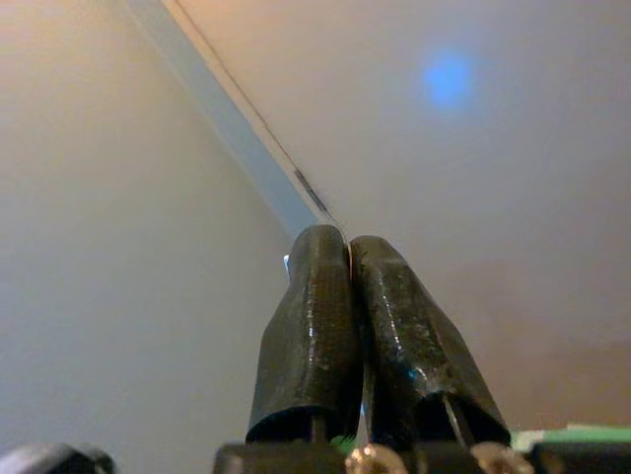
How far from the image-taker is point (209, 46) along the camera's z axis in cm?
87.2

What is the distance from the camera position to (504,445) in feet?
0.208

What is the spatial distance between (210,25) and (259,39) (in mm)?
128

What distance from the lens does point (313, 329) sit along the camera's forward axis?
0.199 feet

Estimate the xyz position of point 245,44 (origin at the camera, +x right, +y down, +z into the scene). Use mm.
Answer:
(-156, -413, 878)

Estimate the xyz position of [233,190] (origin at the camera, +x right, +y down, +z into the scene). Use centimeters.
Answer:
(-18.6, -9.6, 90.3)

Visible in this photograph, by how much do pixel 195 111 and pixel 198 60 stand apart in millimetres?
104

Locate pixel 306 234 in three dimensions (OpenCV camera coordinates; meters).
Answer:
(-0.002, 0.000, 0.098)

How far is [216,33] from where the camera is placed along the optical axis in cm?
89.4

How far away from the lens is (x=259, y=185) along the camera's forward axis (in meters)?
0.932

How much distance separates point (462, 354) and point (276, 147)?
888 mm

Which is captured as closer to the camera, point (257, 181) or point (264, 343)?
point (264, 343)

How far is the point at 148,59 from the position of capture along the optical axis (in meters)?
0.817

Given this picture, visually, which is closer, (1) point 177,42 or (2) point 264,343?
(2) point 264,343

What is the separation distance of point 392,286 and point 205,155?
34.33 inches

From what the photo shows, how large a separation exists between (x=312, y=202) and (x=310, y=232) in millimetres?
816

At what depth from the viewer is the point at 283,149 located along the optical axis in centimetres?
91.2

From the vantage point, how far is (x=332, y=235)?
0.094m

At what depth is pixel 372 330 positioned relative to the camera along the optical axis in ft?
0.215

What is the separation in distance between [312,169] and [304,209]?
94mm

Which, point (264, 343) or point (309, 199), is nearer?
point (264, 343)
